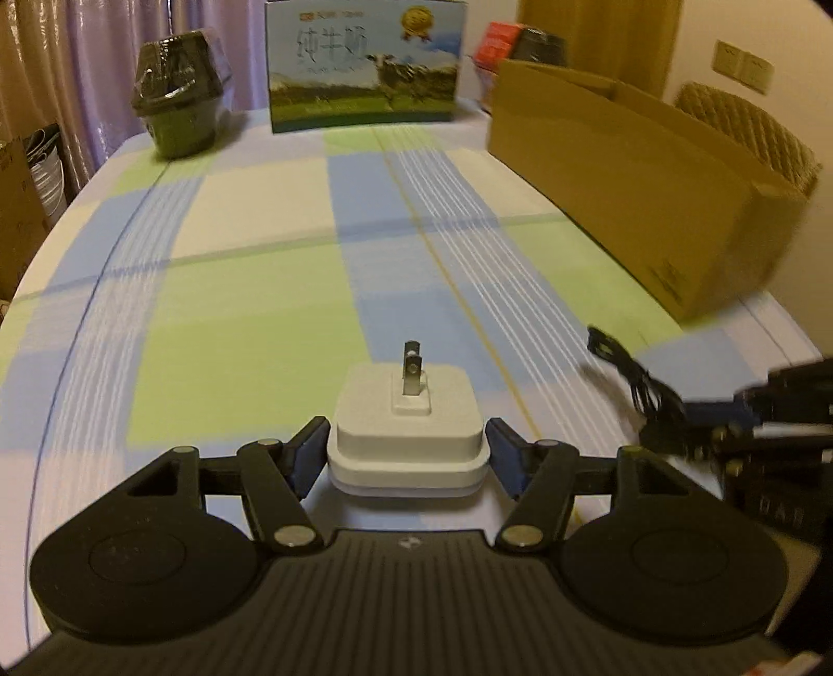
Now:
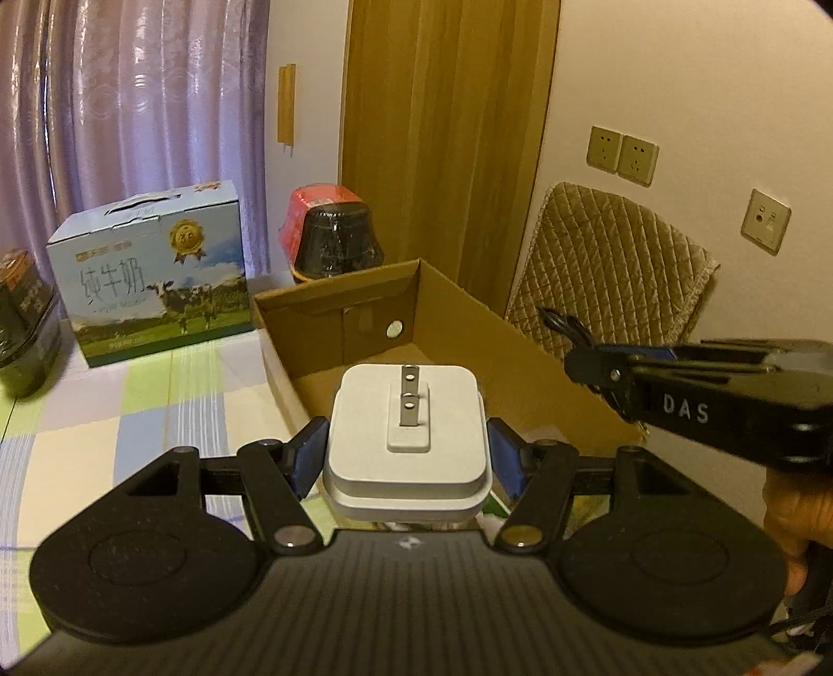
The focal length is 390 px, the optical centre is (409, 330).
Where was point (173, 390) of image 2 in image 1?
[385, 144]
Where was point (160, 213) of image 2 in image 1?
out of view
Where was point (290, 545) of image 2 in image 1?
on the gripper
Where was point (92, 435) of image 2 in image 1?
[292, 168]
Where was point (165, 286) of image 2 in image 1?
[385, 59]
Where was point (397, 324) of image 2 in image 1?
hidden
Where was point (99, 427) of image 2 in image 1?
[300, 163]
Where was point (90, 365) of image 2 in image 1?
[274, 131]
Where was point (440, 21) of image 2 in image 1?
out of view
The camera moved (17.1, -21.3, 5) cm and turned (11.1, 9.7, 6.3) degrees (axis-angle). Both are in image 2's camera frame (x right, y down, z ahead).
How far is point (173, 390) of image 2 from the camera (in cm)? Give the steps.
In image 1: (385, 144)
Lens distortion: too large to triangulate
Depth ≈ 42.5 cm
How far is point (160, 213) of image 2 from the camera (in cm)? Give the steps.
In image 1: out of view, so can't triangulate
Depth ≈ 38.6 cm
